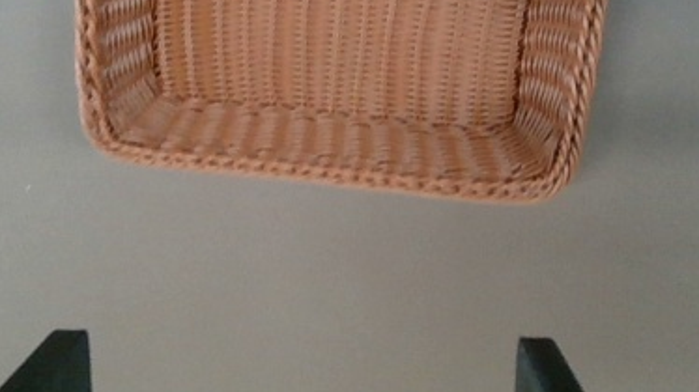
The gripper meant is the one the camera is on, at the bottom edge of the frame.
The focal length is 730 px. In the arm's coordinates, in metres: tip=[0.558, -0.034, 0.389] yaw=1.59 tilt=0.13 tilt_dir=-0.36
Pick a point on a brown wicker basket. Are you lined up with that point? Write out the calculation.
Brown wicker basket: pixel (328, 172)
Where the gripper would land: (361, 76)
Offset right in the picture: about -0.022 m
Offset up in the picture: about -0.058 m
Picture right, in the arm's axes = (cos(yaw), sin(yaw)) = (cos(1.59), sin(1.59)) = (-0.019, 1.000)
Picture up, in the arm's axes = (-sin(yaw), cos(yaw)) = (-1.000, -0.019)
Move = offset right * picture right + offset up * picture up = -0.022 * (-0.019, 1.000) + (-0.058) * (-1.000, -0.019) = (0.058, -0.021) m
Target = tip + move = (0.558, -0.034) + (0.058, -0.021) = (0.616, -0.055) m
Distance to move = sqrt(0.058^2 + (-0.021)^2) = 0.062 m
Lined up (within 0.02 m)? 0.062 >= 0.02, so no
